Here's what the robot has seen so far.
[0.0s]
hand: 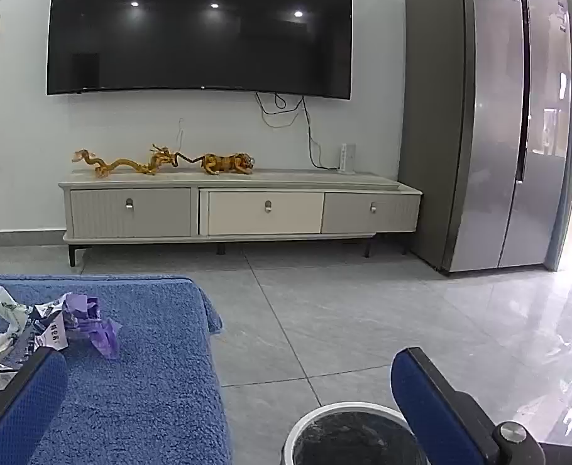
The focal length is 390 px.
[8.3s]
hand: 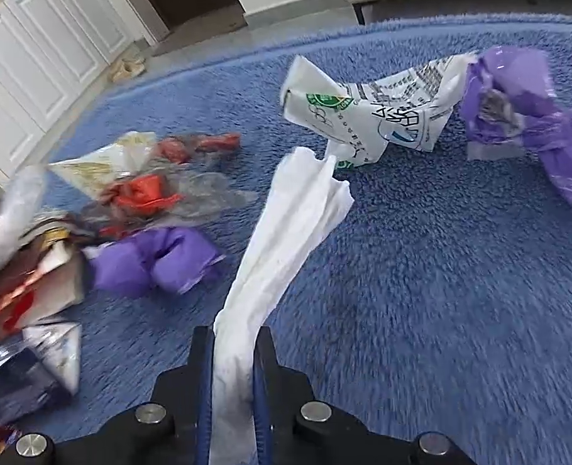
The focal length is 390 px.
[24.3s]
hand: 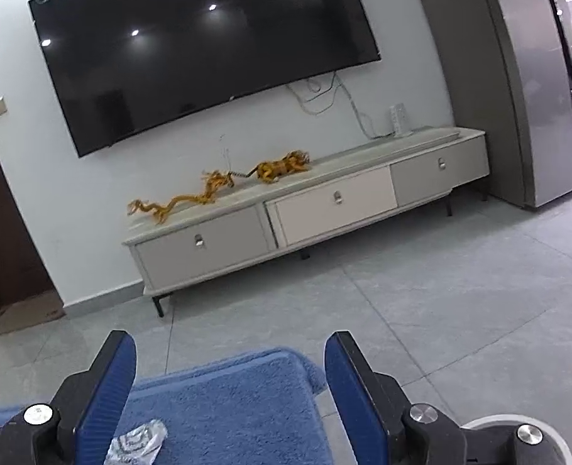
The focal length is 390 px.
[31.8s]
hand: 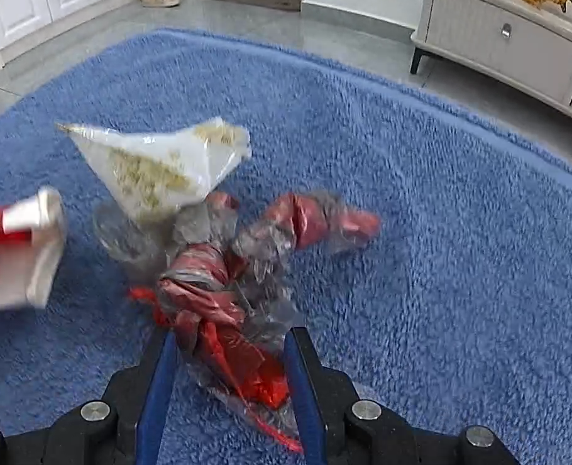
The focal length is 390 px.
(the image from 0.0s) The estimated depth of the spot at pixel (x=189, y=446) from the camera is 0.28 metres.
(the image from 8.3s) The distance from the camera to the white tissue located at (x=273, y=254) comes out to 0.14 metres.
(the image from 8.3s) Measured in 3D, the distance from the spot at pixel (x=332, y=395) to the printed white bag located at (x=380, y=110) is 0.12 metres.
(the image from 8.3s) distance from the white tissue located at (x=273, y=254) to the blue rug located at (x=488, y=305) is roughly 0.08 metres
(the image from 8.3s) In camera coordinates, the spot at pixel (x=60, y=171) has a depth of 0.22 metres.
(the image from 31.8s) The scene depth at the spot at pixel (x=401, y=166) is 0.20 metres.
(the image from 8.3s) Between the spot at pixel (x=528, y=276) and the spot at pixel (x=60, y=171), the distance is 0.27 metres.
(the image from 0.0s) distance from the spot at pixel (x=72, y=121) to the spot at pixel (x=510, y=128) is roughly 2.23 metres
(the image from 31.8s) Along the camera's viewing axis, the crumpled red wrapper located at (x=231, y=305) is 0.12 metres out.
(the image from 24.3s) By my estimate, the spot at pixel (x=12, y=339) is 1.87 metres from the camera.
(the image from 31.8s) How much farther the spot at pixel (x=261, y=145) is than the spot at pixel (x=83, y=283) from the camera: 0.06 metres.
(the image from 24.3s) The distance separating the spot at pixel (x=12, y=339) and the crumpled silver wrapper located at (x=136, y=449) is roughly 2.17 metres.
